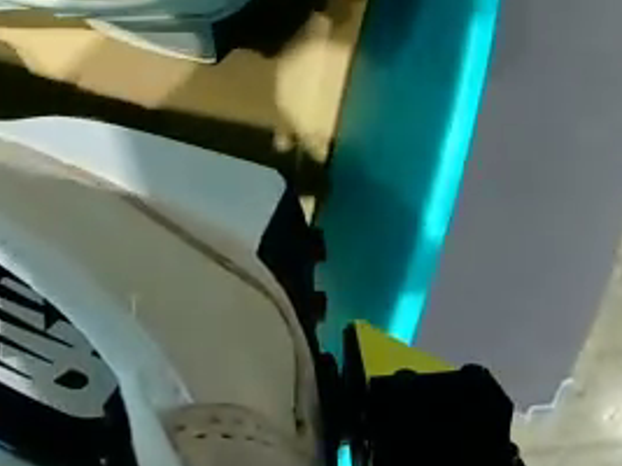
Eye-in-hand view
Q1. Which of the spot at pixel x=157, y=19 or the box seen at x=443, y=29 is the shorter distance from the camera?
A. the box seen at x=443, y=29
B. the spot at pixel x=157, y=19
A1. A.

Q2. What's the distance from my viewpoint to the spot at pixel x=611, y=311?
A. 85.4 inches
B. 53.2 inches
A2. B.

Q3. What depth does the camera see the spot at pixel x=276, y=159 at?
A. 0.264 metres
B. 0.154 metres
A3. A.

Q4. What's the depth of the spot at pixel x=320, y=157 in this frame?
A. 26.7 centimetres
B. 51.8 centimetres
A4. A.

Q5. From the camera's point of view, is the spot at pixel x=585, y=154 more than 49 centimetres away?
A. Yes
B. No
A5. B.

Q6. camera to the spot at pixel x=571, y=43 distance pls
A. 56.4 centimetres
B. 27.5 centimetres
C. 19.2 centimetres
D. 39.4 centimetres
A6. B.

